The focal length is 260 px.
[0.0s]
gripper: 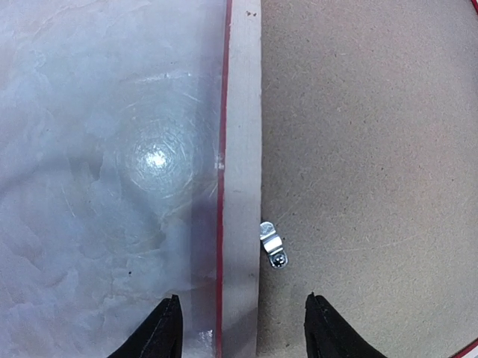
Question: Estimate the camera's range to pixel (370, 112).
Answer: I'd say 0.134 meters.

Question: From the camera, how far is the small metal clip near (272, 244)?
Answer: Roughly 0.118 meters.

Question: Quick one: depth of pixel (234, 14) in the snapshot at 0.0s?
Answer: That's 0.115 meters.

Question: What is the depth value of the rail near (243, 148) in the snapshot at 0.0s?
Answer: Roughly 0.101 meters.

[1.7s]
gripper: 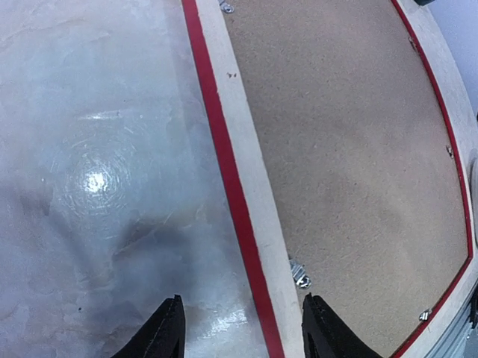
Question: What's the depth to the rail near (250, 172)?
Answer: Roughly 0.132 meters from the viewpoint.

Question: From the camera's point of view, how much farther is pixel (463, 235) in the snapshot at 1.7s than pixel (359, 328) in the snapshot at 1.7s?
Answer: Roughly 0.097 meters.

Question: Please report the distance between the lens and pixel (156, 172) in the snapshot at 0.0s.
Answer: That's 0.118 meters.

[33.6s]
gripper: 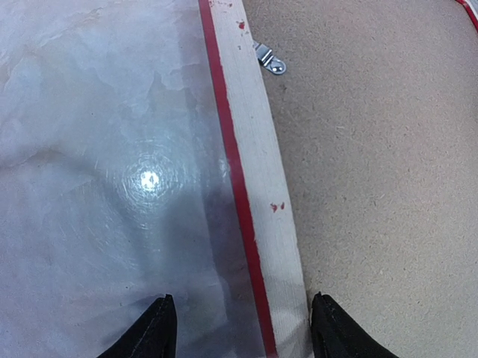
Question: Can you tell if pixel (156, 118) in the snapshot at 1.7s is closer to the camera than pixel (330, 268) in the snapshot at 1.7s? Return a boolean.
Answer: true

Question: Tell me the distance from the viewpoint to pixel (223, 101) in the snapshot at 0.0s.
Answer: Its depth is about 0.127 meters.

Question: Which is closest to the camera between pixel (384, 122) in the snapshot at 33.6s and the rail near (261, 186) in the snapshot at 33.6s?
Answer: The rail near (261, 186) in the snapshot at 33.6s, by the look of it.

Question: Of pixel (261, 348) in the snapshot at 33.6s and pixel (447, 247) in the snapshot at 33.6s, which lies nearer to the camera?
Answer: Should be pixel (261, 348) in the snapshot at 33.6s.

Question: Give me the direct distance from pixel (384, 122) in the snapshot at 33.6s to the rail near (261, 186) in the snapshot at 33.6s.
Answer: Around 0.079 meters, point to point.

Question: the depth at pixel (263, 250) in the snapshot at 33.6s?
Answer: About 0.098 meters from the camera.

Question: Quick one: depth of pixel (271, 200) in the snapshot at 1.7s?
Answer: Estimated at 0.138 meters.

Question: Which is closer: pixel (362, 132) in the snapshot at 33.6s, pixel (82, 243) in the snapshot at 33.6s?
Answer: The nearer one is pixel (82, 243) in the snapshot at 33.6s.

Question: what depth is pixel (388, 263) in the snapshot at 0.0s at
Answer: 0.130 meters from the camera.

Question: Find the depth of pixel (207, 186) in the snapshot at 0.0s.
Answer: That's 0.122 meters.

